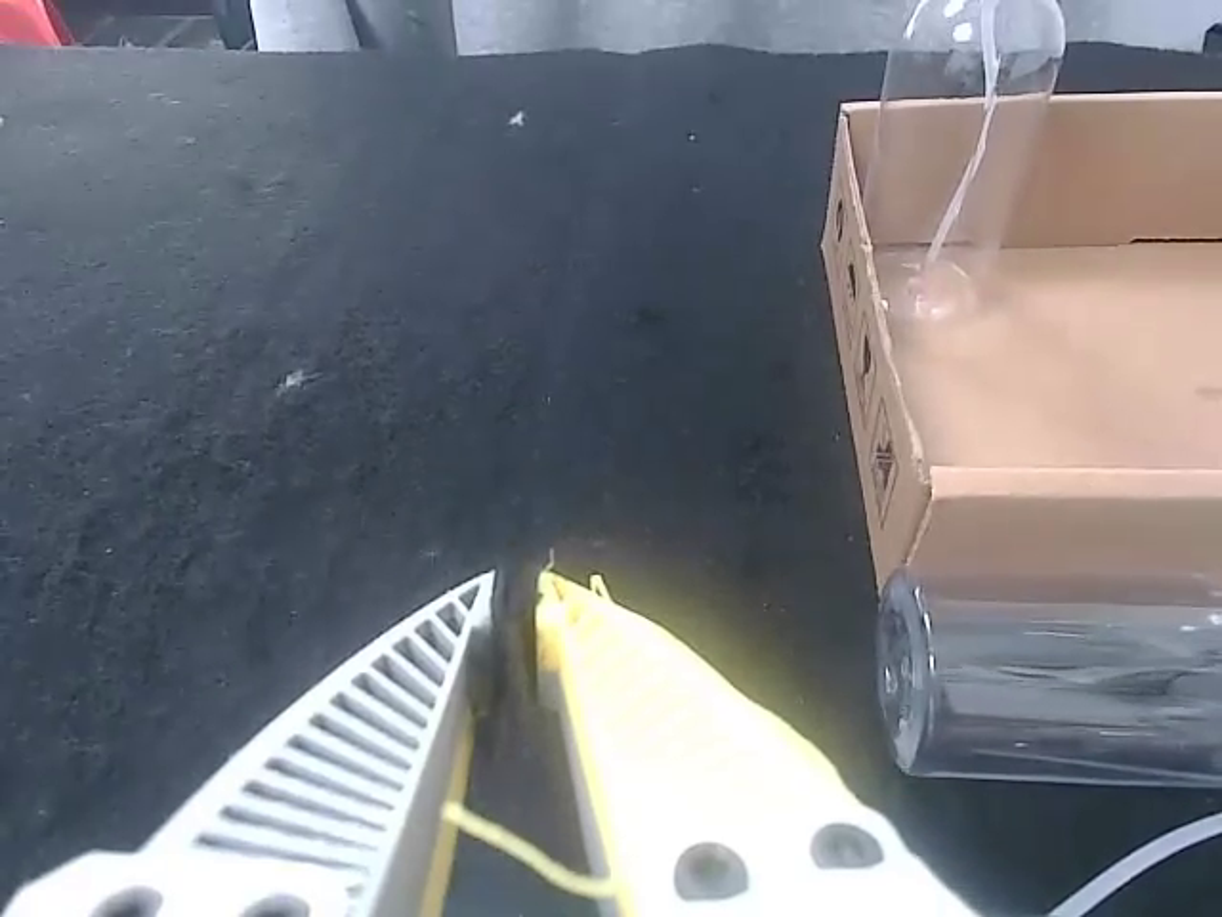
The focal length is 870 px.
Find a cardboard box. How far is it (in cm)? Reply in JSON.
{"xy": [1037, 438], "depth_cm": 24.8}
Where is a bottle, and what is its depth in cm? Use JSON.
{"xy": [948, 163], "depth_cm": 27.2}
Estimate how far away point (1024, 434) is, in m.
0.249
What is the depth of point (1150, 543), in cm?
18.2
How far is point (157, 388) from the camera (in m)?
0.290
